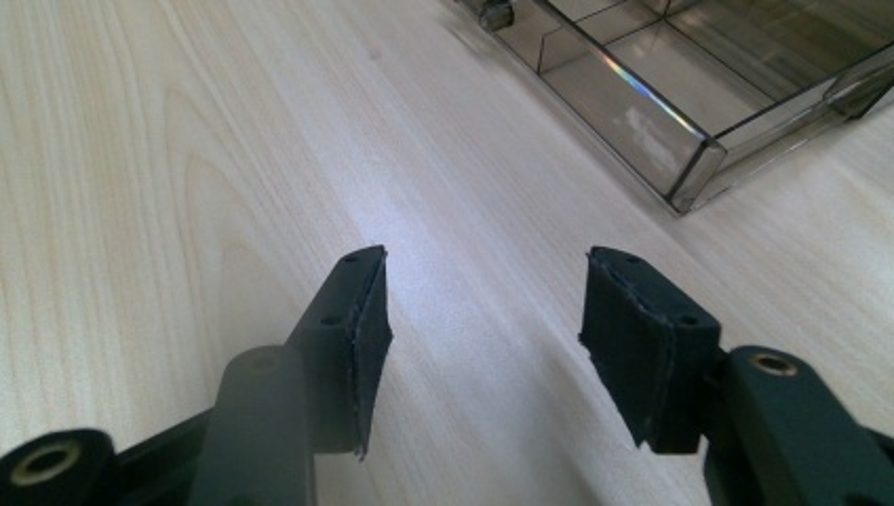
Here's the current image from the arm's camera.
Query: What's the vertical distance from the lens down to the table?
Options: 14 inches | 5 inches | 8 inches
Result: 5 inches
